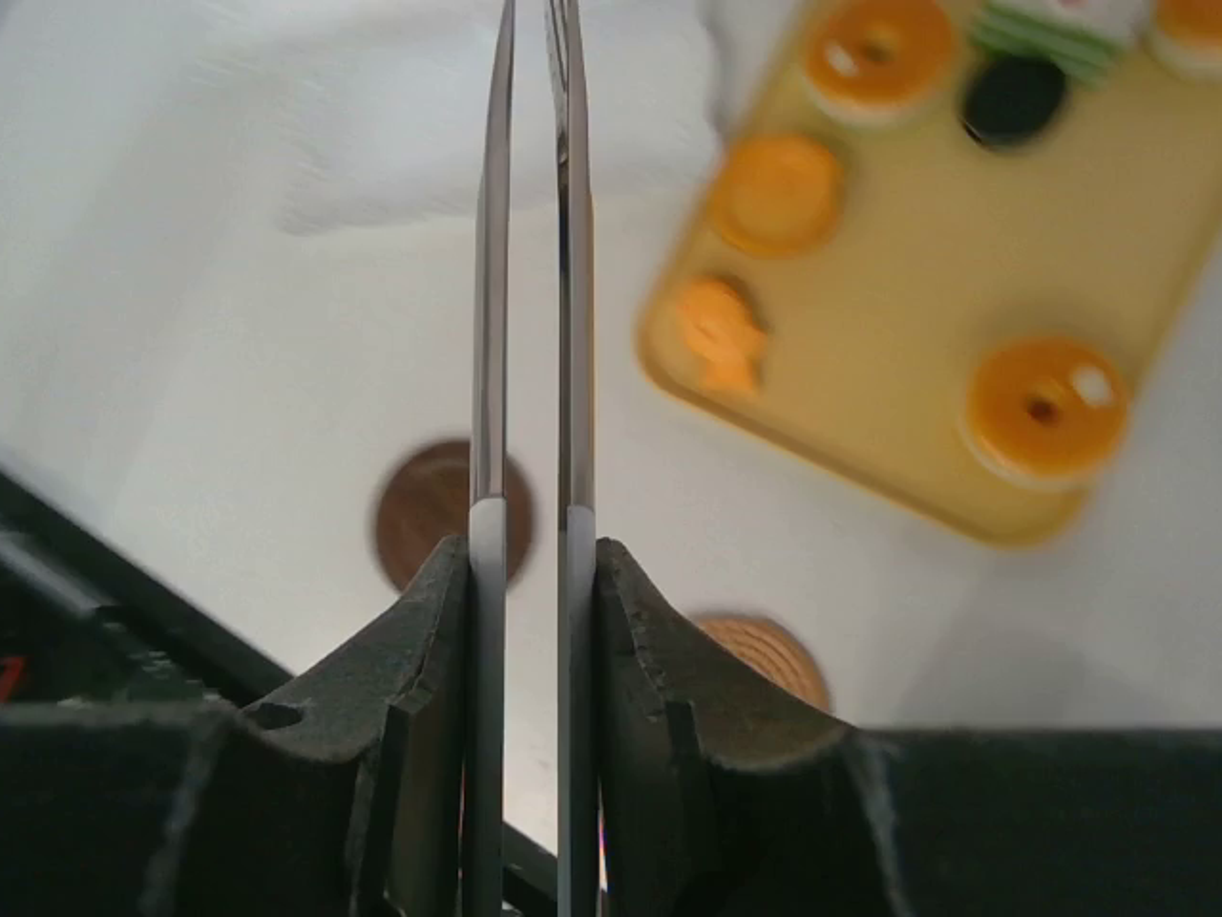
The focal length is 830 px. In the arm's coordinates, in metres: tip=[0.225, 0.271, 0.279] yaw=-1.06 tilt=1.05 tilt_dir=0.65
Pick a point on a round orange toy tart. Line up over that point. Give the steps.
Round orange toy tart: pixel (1047, 402)
Spot straight below the gripper: (668, 567)
Offset right in the image: about 0.169 m
Offset up in the image: about 0.071 m
Image right, in the arm's axes = (cos(yaw), sin(yaw)) = (cos(-1.06), sin(-1.06)) = (0.489, -0.872)
Image up, in the arm's axes = (-sin(yaw), cos(yaw)) = (0.872, 0.489)
Move = offset right * image right + offset up * image up = 0.169 * (0.489, -0.872) + 0.071 * (0.872, 0.489) = (0.145, -0.113) m
Goal = tip + move = (0.225, 0.271) + (0.145, -0.113) = (0.370, 0.158) m
Distance to move = sqrt(0.145^2 + (-0.113)^2) = 0.184 m
Lined up before the move (within 0.02 m)? 0.184 >= 0.02, so no
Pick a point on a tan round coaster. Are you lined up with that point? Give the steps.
Tan round coaster: pixel (755, 639)
Spot straight below the gripper: (668, 567)
Offset right in the image: about 0.040 m
Offset up in the image: about -0.034 m
Image right, in the arm's axes = (cos(yaw), sin(yaw)) = (cos(-1.06), sin(-1.06)) = (0.489, -0.872)
Image up, in the arm's axes = (-sin(yaw), cos(yaw)) = (0.872, 0.489)
Move = offset right * image right + offset up * image up = 0.040 * (0.489, -0.872) + (-0.034) * (0.872, 0.489) = (-0.010, -0.052) m
Goal = tip + move = (0.225, 0.271) + (-0.010, -0.052) = (0.215, 0.219) m
Distance to move = sqrt((-0.010)^2 + (-0.052)^2) = 0.053 m
Lined up (within 0.02 m)? 0.053 >= 0.02, so no
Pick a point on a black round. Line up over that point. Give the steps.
Black round: pixel (1018, 86)
Spot straight below the gripper: (668, 567)
Offset right in the image: about 0.174 m
Offset up in the image: about 0.228 m
Image right, in the arm's axes = (cos(yaw), sin(yaw)) = (cos(-1.06), sin(-1.06)) = (0.489, -0.872)
Image up, in the arm's axes = (-sin(yaw), cos(yaw)) = (0.872, 0.489)
Move = offset right * image right + offset up * image up = 0.174 * (0.489, -0.872) + 0.228 * (0.872, 0.489) = (0.284, -0.040) m
Goal = tip + move = (0.225, 0.271) + (0.284, -0.040) = (0.509, 0.231) m
Distance to move = sqrt(0.284^2 + (-0.040)^2) = 0.287 m
Lined up before the move (within 0.02 m)? 0.287 >= 0.02, so no
